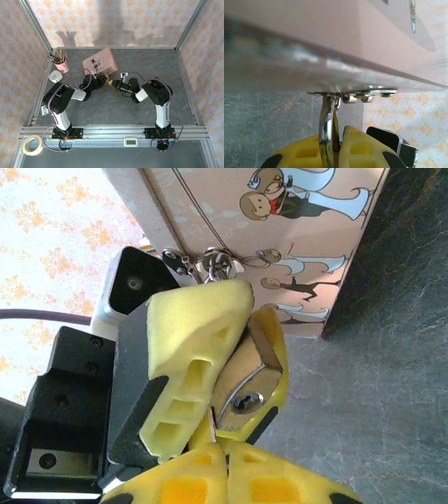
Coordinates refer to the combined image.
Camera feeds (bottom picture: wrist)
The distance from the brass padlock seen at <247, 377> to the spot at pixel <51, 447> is 86 mm.
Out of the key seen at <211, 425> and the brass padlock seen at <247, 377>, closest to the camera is the brass padlock.
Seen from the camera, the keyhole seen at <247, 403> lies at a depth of 102 mm.
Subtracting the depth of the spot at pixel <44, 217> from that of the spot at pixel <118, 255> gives -441 mm.
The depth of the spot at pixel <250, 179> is 94 mm.
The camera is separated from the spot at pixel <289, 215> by 106 mm.
